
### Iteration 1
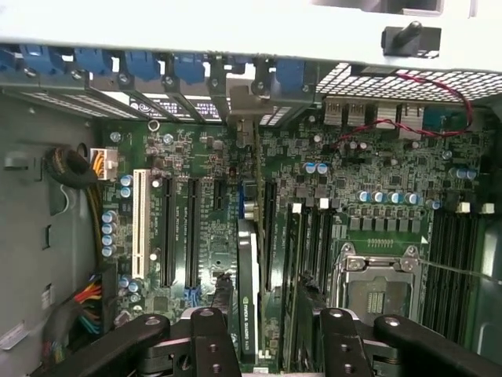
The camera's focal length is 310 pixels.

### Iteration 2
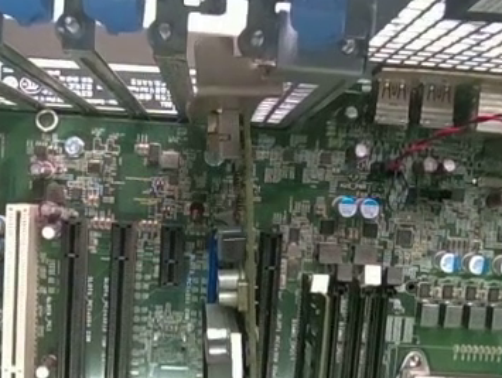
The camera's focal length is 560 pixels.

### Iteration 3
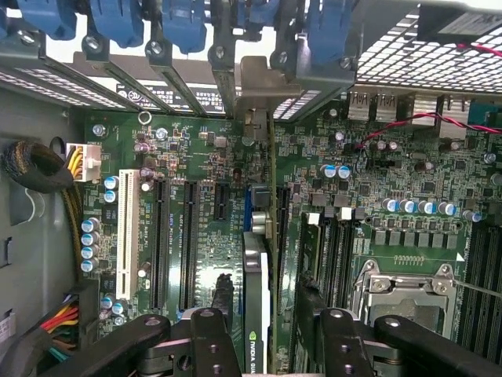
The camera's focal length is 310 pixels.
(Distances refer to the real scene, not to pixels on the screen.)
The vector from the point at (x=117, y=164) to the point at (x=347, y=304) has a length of 19 centimetres.
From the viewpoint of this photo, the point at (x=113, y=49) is 10 centimetres away.
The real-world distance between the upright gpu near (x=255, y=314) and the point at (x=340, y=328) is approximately 6 centimetres.
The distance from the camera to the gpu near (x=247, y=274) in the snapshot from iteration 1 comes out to 19 centimetres.
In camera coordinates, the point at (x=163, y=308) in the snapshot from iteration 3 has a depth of 22 centimetres.
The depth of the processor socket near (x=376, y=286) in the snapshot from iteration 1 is 26 centimetres.
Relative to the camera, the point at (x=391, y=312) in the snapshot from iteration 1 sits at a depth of 26 centimetres.
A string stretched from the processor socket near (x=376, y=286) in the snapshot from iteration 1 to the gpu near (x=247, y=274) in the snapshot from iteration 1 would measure 13 centimetres.
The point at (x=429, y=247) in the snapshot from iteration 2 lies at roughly 24 centimetres from the camera.
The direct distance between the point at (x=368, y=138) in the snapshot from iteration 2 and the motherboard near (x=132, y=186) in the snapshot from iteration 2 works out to 10 centimetres.
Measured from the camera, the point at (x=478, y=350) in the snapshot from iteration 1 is 27 centimetres away.
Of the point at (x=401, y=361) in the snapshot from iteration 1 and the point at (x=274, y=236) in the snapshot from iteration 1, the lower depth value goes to the point at (x=401, y=361) in the snapshot from iteration 1.
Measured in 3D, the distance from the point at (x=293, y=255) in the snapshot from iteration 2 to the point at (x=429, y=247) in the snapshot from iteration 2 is 6 centimetres.
